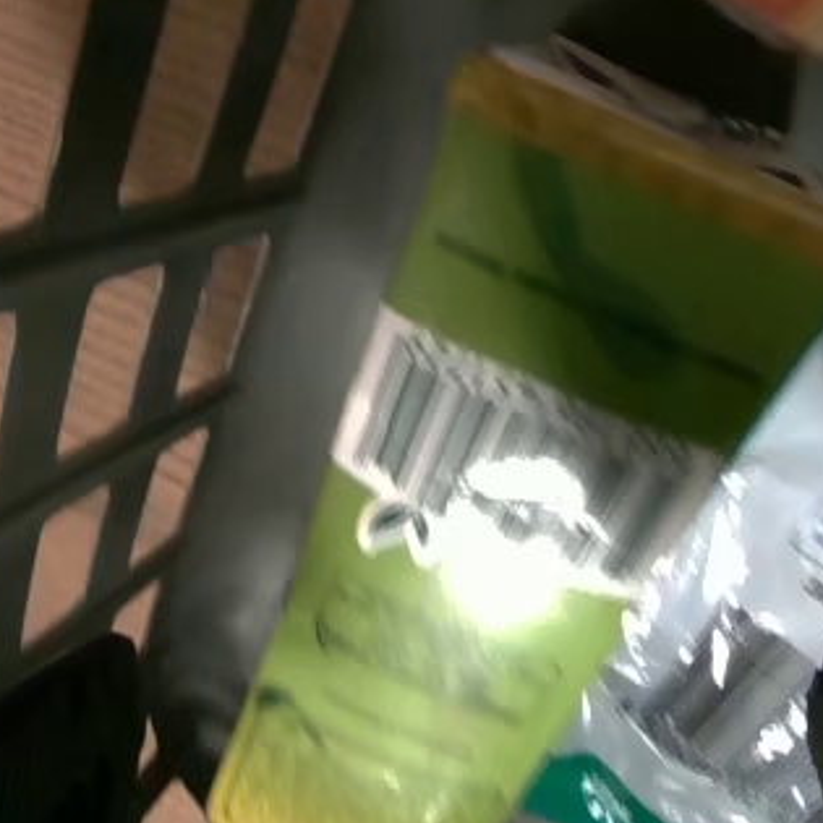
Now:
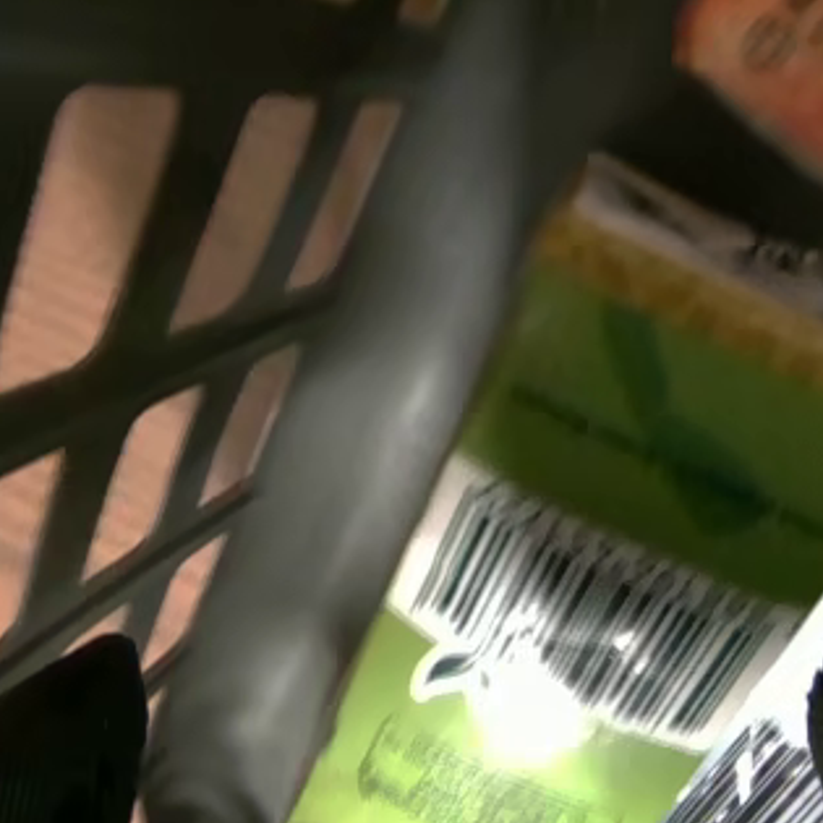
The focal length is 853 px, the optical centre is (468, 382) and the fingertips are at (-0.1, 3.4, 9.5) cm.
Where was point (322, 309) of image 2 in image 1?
[288, 201]
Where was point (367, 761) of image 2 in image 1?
[321, 613]
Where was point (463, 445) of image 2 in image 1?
[392, 296]
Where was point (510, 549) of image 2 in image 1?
[436, 397]
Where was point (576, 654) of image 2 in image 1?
[505, 501]
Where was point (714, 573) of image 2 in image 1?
[633, 416]
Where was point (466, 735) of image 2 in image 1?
[408, 584]
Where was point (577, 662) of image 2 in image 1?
[507, 509]
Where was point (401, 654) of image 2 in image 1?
[346, 507]
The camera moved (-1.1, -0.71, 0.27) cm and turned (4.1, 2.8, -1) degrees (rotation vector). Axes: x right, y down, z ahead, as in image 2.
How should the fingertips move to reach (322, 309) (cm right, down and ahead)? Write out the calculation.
Same point in image 1: (288, 201)
Lens distortion: small
Without the rotation = (288, 201) rotated by (-4.1, -2.8, 1) degrees = (249, 259)
Disparity in x = 249 - 322 = -73 px
Pixels from centre = 249 - 468 = -219 px
Depth = (focal length * move right - pixels from centre * move ahead) / disparity = (853 * (-1.1) - (-219) * 0.27) / (-73) = (-938.3 - (-59.13)) / (-73) = -879.17 / (-73) = 12.0 cm
Right of the camera = (x - centre x) * depth / focal length = (322 - 468) * 12.0 / 853 = -2.1 cm
Down from the camera = (y - centre y) * depth / focal length = (309 - 382) * 12.0 / 853 = -1.0 cm
From the fingertips = (right, down, depth) - fingertips = (-2.1, -1.0, 12.0) - (-0.1, 3.4, 9.5) = (-2.0, -4.4, 2.5) cm
Between the fingers? no
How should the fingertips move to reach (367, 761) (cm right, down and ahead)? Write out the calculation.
Same point in image 1: (321, 613)
Lens distortion: small
Without the rotation = (321, 613) rotated by (-4.1, -2.8, 1) degrees = (269, 680)
Disparity in x = 269 - 367 = -98 px
Pixels from centre = 269 - 468 = -199 px
Depth = (focal length * move right - pixels from centre * move ahead) / disparity = (853 * (-1.1) - (-199) * 0.27) / (-98) = (-938.3 - (-53.73)) / (-98) = -884.57 / (-98) = 9.0 cm
Right of the camera = (x - centre x) * depth / focal length = (367 - 468) * 9.0 / 853 = -1.1 cm
Down from the camera = (y - centre y) * depth / focal length = (761 - 382) * 9.0 / 853 = 4.0 cm
From the fingertips = (right, down, depth) - fingertips = (-1.1, 4.0, 9.0) - (-0.1, 3.4, 9.5) = (-1.0, 0.6, -0.5) cm
Between the fingers? yes
